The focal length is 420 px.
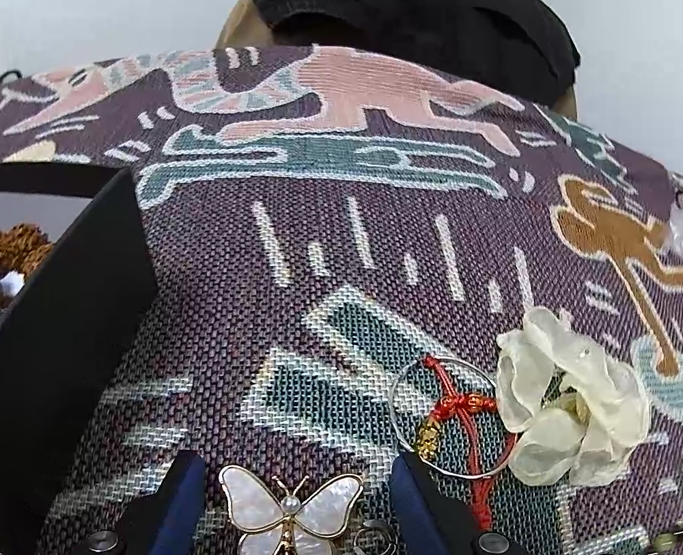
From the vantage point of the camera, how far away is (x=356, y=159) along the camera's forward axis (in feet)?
0.83

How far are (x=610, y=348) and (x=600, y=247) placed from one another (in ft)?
0.30

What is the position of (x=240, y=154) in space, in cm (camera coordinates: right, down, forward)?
(-5.8, -7.5, 24.2)

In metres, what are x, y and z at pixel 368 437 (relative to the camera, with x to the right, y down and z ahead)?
(0.010, 0.052, 0.130)

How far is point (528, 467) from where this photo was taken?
0.12 metres

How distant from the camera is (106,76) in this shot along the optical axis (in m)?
0.31

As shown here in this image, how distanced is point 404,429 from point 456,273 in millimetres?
88

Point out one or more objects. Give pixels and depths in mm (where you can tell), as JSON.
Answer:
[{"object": "red cord", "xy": [464, 416]}, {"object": "patterned table", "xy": [429, 232], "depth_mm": 215}, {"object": "butterfly brooch", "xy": [291, 515], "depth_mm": 102}, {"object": "white fabric flower", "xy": [566, 396], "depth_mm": 141}, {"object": "black box", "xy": [33, 368], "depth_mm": 84}]

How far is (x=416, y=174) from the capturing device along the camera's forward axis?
25.1 cm

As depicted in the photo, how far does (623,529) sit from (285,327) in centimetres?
16.0

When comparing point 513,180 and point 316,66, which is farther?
point 316,66

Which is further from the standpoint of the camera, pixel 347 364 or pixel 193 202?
pixel 193 202

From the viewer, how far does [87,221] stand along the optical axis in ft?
0.33

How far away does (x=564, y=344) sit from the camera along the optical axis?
0.502 feet

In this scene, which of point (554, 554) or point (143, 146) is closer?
point (554, 554)

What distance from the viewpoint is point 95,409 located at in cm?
12.0

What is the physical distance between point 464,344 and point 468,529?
0.313 ft

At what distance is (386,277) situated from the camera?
18.5cm
